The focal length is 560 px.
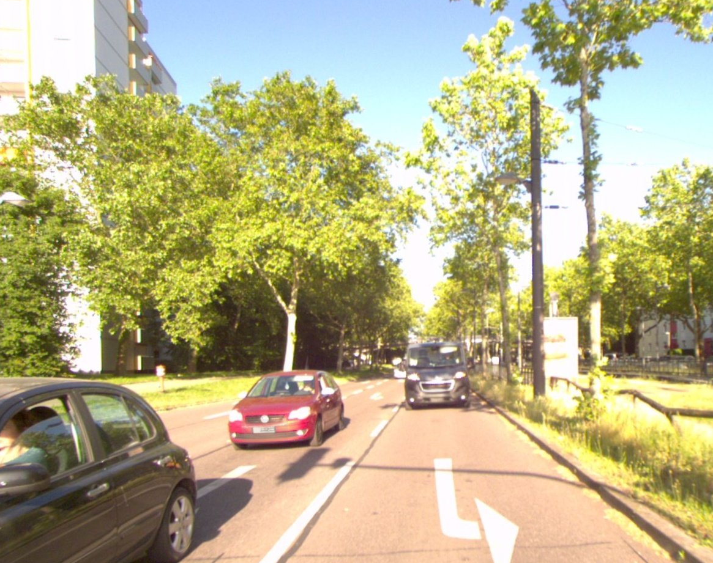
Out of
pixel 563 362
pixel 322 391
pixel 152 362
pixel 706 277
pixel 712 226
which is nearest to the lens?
pixel 322 391

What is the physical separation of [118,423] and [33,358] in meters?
27.5

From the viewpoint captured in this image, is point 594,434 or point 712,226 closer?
point 594,434

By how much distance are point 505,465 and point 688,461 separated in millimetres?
2793

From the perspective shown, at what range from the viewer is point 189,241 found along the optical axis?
41.6 m

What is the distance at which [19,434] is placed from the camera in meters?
3.36

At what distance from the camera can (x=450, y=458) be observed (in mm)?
8815

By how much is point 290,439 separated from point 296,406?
2.66 ft

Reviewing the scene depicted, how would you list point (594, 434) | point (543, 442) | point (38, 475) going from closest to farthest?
point (38, 475) → point (594, 434) → point (543, 442)

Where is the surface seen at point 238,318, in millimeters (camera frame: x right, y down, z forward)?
(-10865, 3886, 56946)

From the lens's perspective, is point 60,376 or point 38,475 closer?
point 38,475

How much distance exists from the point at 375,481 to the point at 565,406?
19.3 ft

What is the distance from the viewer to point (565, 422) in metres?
11.0

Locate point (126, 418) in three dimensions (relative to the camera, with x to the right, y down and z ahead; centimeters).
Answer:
(-169, 106, 445)

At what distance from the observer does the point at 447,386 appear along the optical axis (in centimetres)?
1683

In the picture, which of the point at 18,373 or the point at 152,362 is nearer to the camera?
the point at 18,373

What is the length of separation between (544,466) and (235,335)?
162 ft

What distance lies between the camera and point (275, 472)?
8.66m

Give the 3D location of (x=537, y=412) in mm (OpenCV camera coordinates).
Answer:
(4230, 2990, 12116)

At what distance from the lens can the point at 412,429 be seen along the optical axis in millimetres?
12958

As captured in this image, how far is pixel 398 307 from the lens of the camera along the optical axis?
217ft

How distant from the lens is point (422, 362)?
18816 millimetres

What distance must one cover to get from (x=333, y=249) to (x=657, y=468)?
85.4 ft
